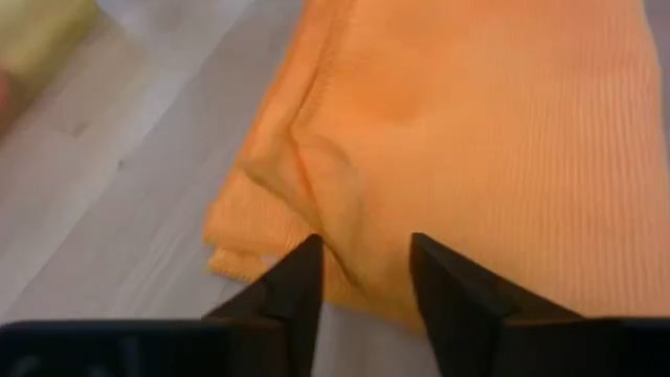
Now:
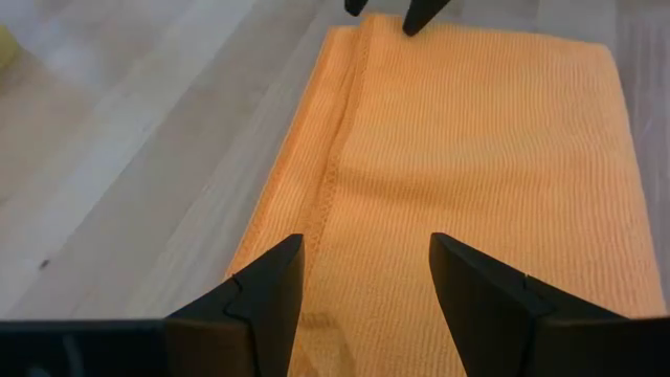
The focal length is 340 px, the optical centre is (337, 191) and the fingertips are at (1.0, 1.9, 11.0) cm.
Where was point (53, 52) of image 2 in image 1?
[124, 14]
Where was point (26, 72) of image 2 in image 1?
[103, 29]
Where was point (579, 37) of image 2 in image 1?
out of view
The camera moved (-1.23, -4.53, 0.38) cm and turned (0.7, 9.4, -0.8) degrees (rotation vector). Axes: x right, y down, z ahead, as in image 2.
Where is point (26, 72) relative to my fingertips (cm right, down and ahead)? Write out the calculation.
Match in image 1: (103, 29)
Lens distortion: small
Without the rotation = (103, 29) rotated by (-0.7, -9.4, 0.8) degrees = (14, 7)
Parallax in y = 7 - 72 = -65 px
Pixels from centre = 7 - 191 = -184 px
Depth = (focal length * move down - pixels from centre * move ahead) / parallax = (340 * (-4.53) - (-184) * 0.38) / (-65) = (-1540.2 - (-69.92)) / (-65) = -1470.28 / (-65) = 22.6 cm
Right of the camera ≈ -20.9 cm
Down from the camera ≈ -8.0 cm
Offset = (right, down, depth) - fingertips = (-20.9, -8.0, 22.6) - (1.0, 1.9, 11.0) = (-21.9, -9.9, 11.6) cm
If I closed now, would that point be between the fingertips? no
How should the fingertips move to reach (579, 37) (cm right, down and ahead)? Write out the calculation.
Match in image 1: out of view, so can't triangulate
Depth ≈ 21.1 cm
Right of the camera ≈ 15.2 cm
Down from the camera ≈ -9.7 cm
Offset = (right, down, depth) - fingertips = (15.2, -9.7, 21.1) - (1.0, 1.9, 11.0) = (14.2, -11.6, 10.1) cm
If I closed now, would that point be between the fingertips? no
